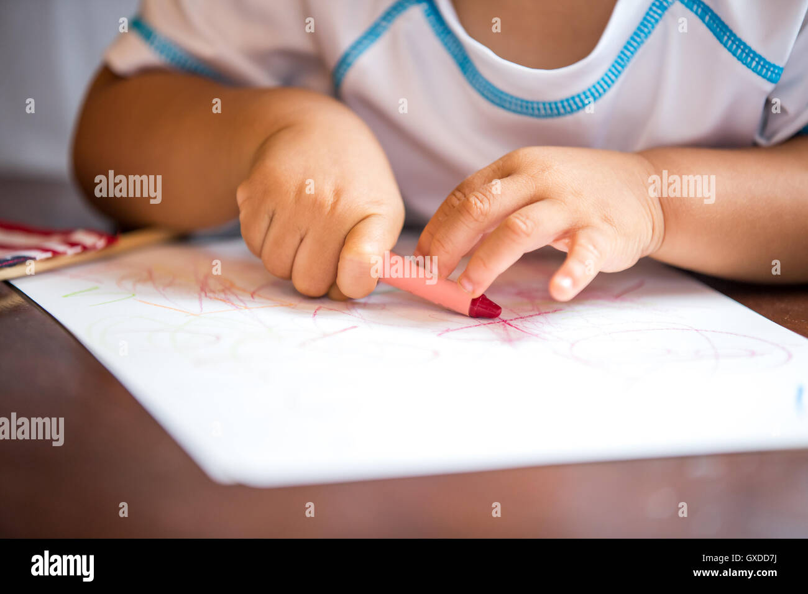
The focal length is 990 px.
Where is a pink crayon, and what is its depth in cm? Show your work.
Pixel: (442, 292)
Opposite edges: (380, 276), (498, 315)
Span in pixels = sqrt((498 - 380)^2 + (315 - 276)^2) = 124 px
Actual span ≈ 5.0 cm
Distance from the camera = focal length * actual span / span in pixels = 990 * 5.0 / 124 = 39.9 cm
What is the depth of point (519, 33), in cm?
48.0
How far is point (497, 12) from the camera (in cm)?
48.4
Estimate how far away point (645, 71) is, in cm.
47.7
